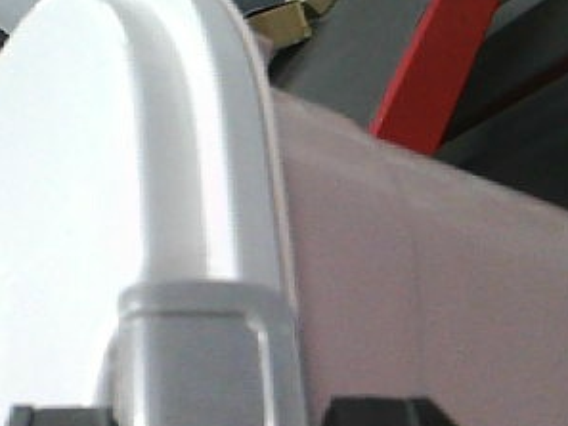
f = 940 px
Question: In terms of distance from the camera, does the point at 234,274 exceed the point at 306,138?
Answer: No

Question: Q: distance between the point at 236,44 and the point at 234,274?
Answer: Approximately 0.037 m

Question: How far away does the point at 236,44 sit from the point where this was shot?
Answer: Approximately 0.134 m

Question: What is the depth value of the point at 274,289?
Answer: Approximately 0.113 m

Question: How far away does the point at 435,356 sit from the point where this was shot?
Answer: Approximately 0.123 m

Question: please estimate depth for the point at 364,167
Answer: Approximately 0.138 m

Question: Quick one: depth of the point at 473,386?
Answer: Approximately 0.125 m

